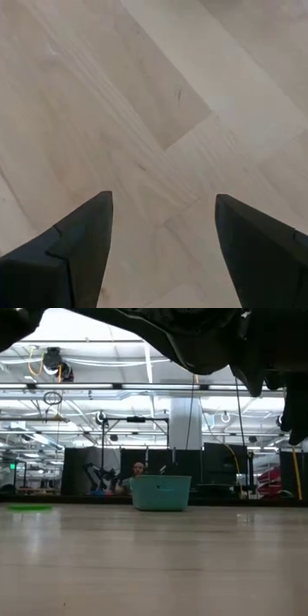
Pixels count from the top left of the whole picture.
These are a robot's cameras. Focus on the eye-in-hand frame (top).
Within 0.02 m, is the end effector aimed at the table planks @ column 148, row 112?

yes

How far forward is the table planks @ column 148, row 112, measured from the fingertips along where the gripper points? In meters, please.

0.130 m

